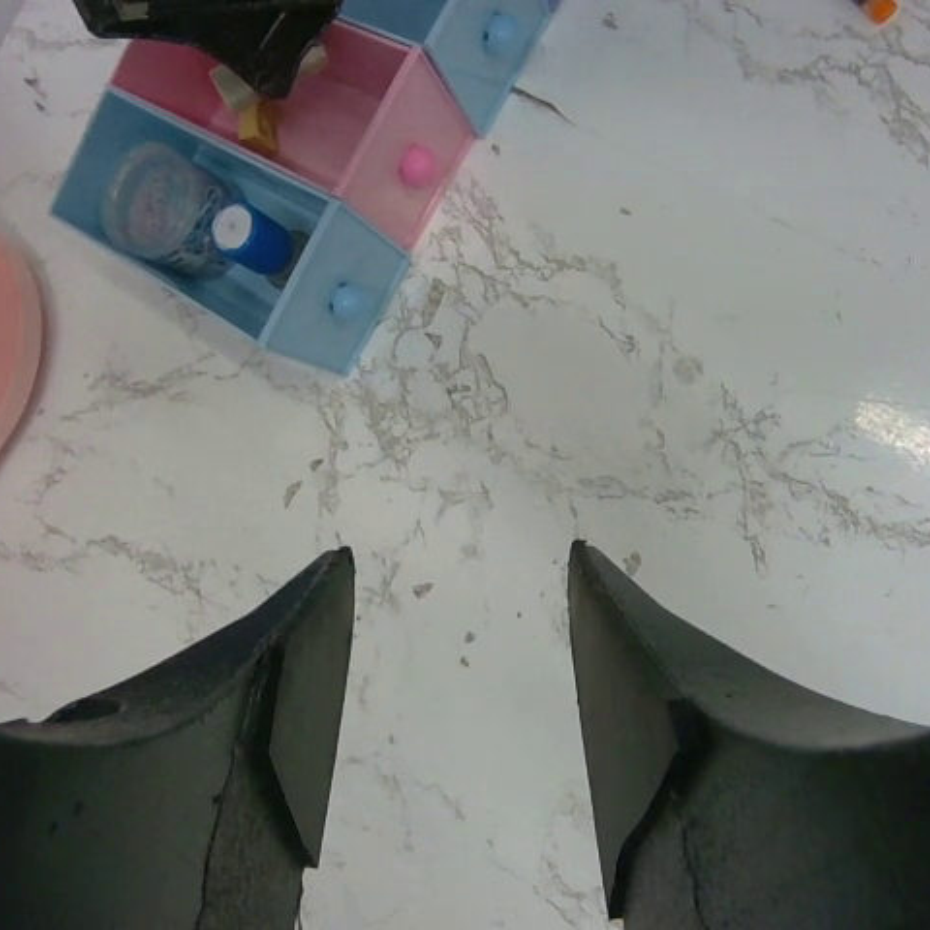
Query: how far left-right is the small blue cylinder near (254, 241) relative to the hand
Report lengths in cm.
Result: About 9.8 centimeters left.
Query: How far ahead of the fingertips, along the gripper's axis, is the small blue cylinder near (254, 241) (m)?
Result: 0.231 meters.
